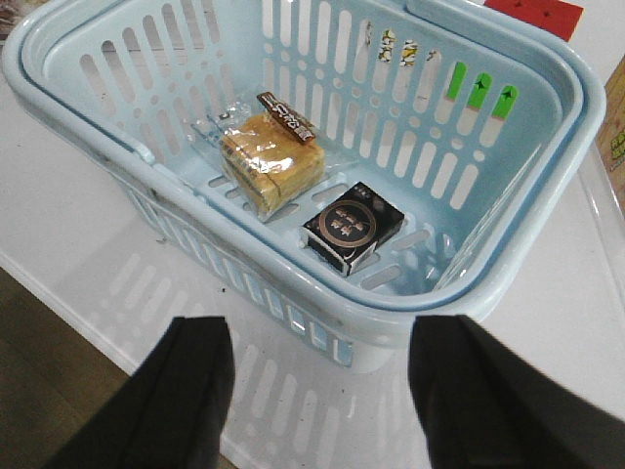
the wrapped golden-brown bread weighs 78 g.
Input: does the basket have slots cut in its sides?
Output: yes, it does
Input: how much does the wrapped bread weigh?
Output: the wrapped bread weighs 78 g.
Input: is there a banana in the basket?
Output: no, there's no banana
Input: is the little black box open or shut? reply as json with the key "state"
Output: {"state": "shut"}
Input: How much distance separates the camera from the wrapped golden-brown bread at (271, 161)? Measure in cm. Return JSON.
Output: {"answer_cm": 41.5}
Input: What's the distance to the point at (354, 227) from the camera position? Measure in cm. Return JSON.
Output: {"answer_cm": 40.0}
